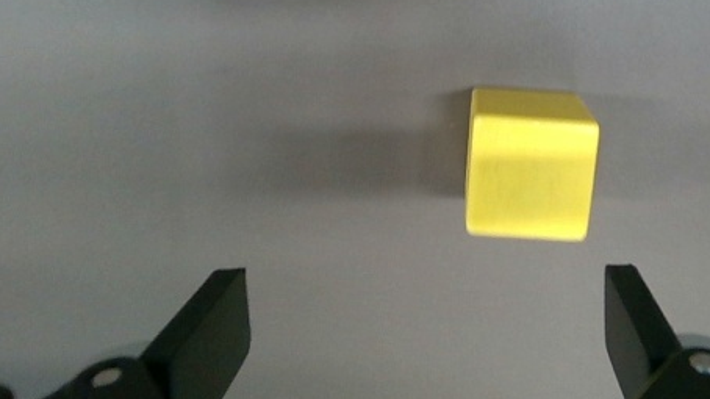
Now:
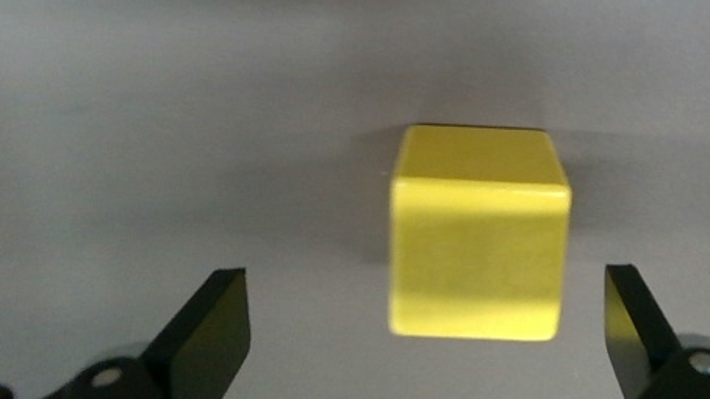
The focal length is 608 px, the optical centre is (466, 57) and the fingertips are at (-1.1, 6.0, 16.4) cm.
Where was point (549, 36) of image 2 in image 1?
[580, 22]
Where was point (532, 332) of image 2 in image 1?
[569, 233]
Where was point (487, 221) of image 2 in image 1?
[539, 148]
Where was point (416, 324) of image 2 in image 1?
[486, 224]
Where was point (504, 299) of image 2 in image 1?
[550, 207]
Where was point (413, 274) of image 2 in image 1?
[484, 187]
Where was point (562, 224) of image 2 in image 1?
[593, 154]
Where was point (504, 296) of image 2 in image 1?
[550, 204]
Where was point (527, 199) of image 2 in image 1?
[569, 133]
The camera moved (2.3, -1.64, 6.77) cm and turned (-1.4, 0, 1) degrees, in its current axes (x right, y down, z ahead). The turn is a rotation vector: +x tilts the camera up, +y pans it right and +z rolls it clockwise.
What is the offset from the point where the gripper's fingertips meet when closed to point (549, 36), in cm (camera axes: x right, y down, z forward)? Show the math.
Match in image 1: (580, 22)
Lens distortion: small
Without the rotation = (580, 22) rotated by (1.4, 0, -1) degrees = (579, 5)
Shift in y = 5 - 36 = -31 px
Pixels from centre = 5 - 57 = -52 px
Depth = (focal length · move down - pixels from centre · move ahead) / shift = (608 · (-1.64) - (-52) · 6.77) / (-31) = (-997.12 - (-352.04)) / (-31) = -645.08 / (-31) = 20.8 cm
Right of the camera = (x - centre x) · depth / focal length = (549 - 466) · 20.8 / 608 = 2.8 cm
Down from the camera = (y - centre y) · depth / focal length = (36 - 57) · 20.8 / 608 = -0.7 cm
Offset = (right, down, depth) - fingertips = (2.8, -0.7, 20.8) - (-1.1, 6.0, 16.4) = (3.9, -6.7, 4.4) cm
If I closed now, would that point be between the fingertips? no
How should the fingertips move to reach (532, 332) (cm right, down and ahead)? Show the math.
Match in image 1: (569, 233)
Lens distortion: small
Without the rotation = (569, 233) rotated by (1.4, 0, -1) degrees = (571, 215)
Shift in y = 215 - 332 = -117 px
Pixels from centre = 215 - 57 = 158 px
Depth = (focal length · move down - pixels from centre · move ahead) / shift = (608 · (-1.64) - 158 · 6.77) / (-117) = (-997.12 - 1069.66) / (-117) = -2066.78 / (-117) = 17.7 cm
Right of the camera = (x - centre x) · depth / focal length = (532 - 466) · 17.7 / 608 = 1.9 cm
Down from the camera = (y - centre y) · depth / focal length = (332 - 57) · 17.7 / 608 = 8.0 cm
Offset = (right, down, depth) - fingertips = (1.9, 8.0, 17.7) - (-1.1, 6.0, 16.4) = (3.0, 2.0, 1.3) cm
If I closed now, would that point be between the fingertips? no
